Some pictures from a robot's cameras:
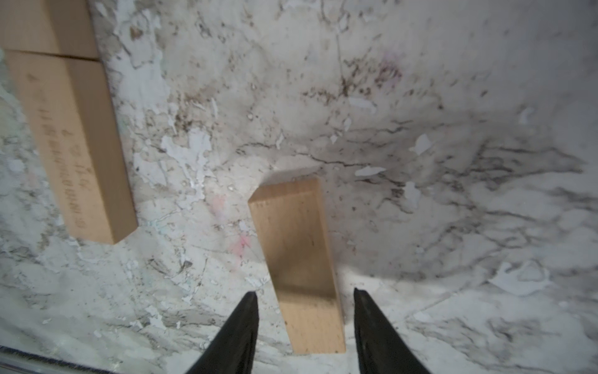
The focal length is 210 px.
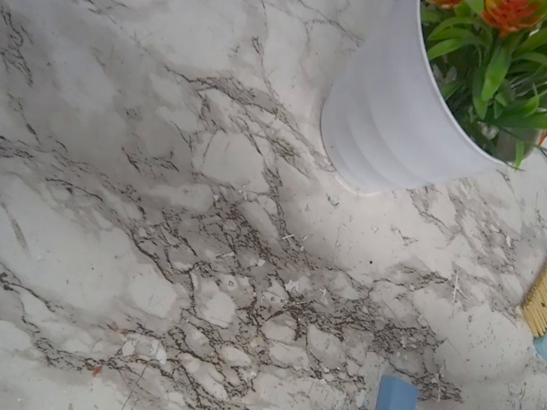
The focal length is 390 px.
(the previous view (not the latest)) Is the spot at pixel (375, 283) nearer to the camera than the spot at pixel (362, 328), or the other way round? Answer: the spot at pixel (362, 328)
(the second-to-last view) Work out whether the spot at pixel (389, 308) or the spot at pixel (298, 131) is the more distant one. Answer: the spot at pixel (389, 308)
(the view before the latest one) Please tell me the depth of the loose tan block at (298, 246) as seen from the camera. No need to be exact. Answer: 4 in
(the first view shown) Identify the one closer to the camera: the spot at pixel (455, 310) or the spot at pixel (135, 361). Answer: the spot at pixel (455, 310)
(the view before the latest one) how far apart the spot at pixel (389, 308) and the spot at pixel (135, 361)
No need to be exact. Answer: 8 in
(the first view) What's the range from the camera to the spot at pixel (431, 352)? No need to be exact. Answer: 5 in
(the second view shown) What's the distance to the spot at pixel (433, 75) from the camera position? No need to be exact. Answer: 9 in
